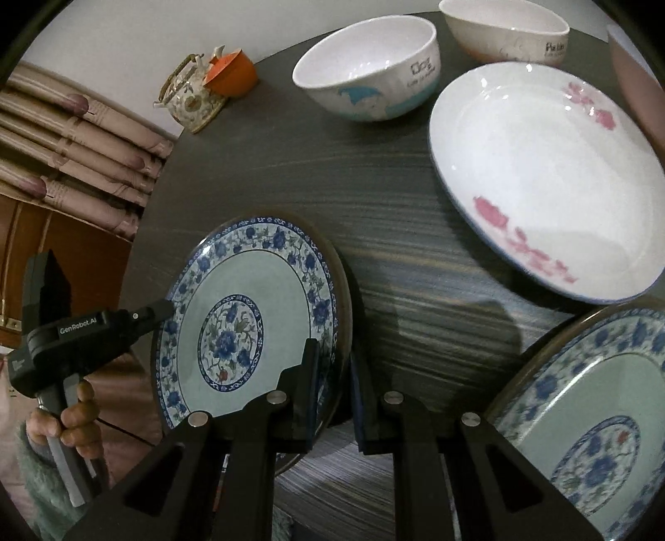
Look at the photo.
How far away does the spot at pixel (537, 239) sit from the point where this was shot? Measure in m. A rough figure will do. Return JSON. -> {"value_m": 0.10}
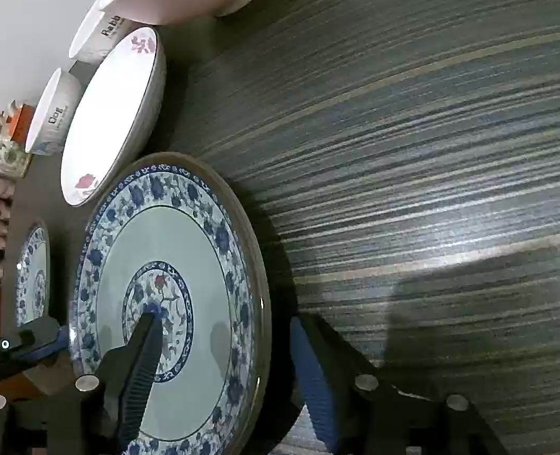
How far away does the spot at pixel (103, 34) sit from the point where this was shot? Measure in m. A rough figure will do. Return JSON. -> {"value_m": 0.23}
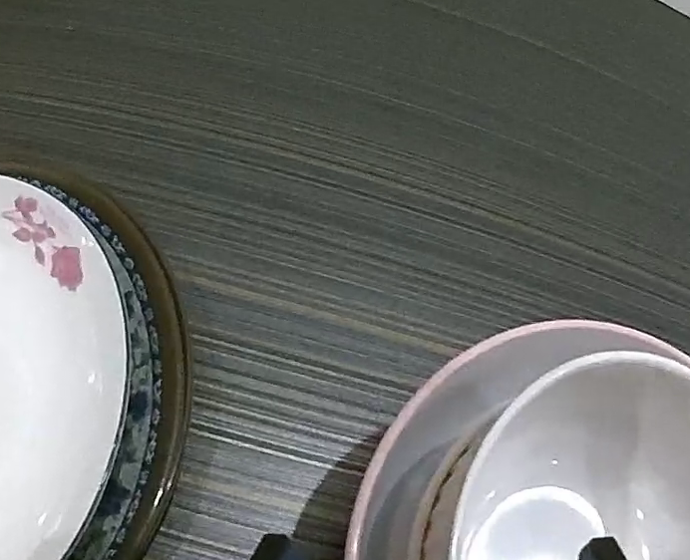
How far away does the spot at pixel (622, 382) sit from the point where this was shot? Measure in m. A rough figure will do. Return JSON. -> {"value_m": 0.15}
